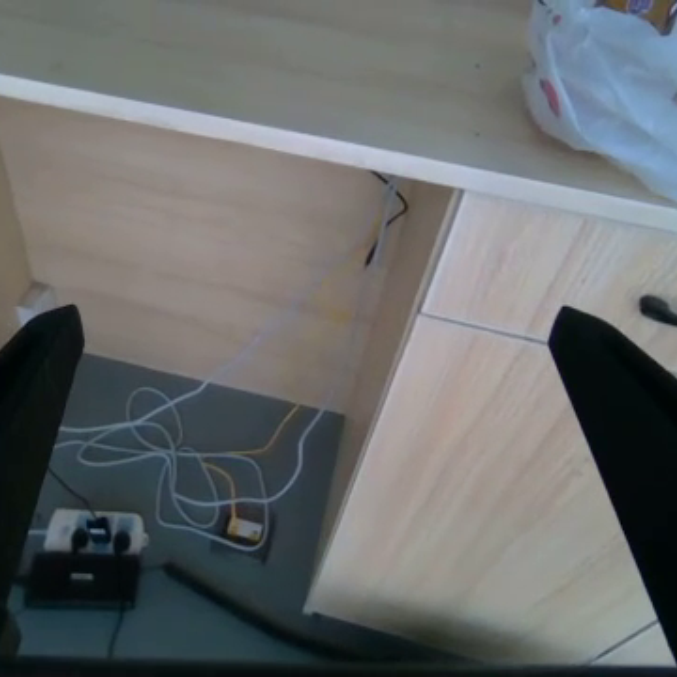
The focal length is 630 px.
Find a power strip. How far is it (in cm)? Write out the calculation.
Location: (72, 529)
Opposite edges: (47, 529), (148, 535)
Span in the image = √((148 − 47)² + (535 − 529)²) = 101 px
Actual span ≈ 19.1 cm
Distance from the camera = focal length × actual span ÷ span in the image = 630 × 19.1 ÷ 101 = 119.1 cm
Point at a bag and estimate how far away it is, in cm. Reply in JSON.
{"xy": [670, 94], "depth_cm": 34.9}
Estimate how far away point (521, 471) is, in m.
0.689
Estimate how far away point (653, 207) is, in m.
0.441
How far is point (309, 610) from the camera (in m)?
1.107
